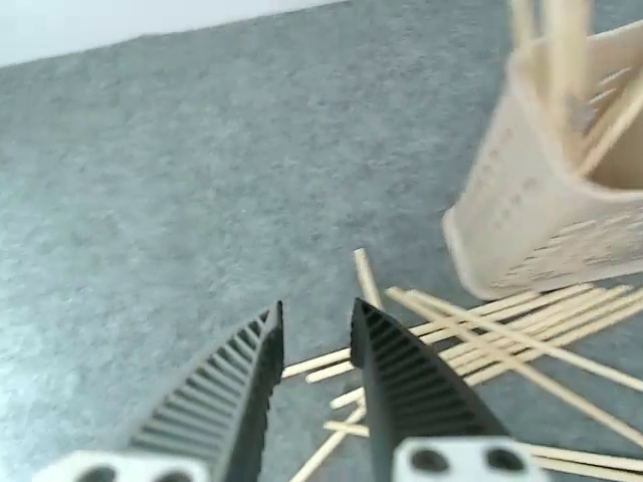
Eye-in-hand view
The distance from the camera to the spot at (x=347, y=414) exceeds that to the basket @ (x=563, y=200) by 10.8 centimetres.
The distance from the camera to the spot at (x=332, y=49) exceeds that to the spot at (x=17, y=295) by 6.3 centimetres.
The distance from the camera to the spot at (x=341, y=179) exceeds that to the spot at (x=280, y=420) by 6.1 centimetres.
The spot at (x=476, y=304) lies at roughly 30.4 centimetres from the camera.
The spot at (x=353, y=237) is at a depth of 32.8 centimetres.
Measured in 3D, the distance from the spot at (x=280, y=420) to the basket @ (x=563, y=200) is 20.6 centimetres.
